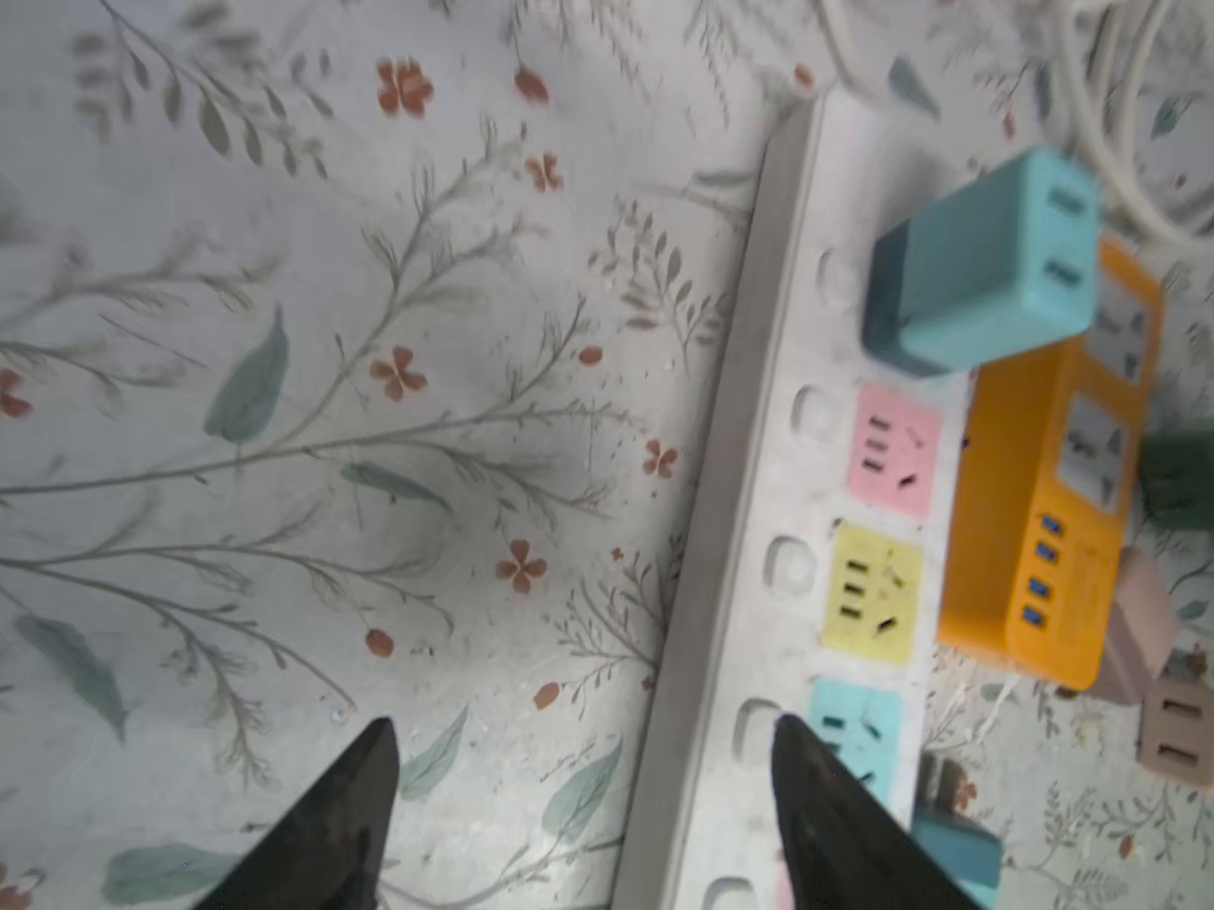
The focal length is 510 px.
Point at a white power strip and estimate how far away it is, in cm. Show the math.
Pixel: (853, 172)
Opposite edges: (699, 493), (946, 544)
Span in the image = √((946 - 699)² + (544 - 493)²) = 252 px
Physical span ≈ 8.1 cm
Depth = focal length · physical span / span in the image = 510 · 8.1 / 252 = 16.4 cm
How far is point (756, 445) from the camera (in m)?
0.144
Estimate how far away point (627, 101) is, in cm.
17.3
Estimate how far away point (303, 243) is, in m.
0.139
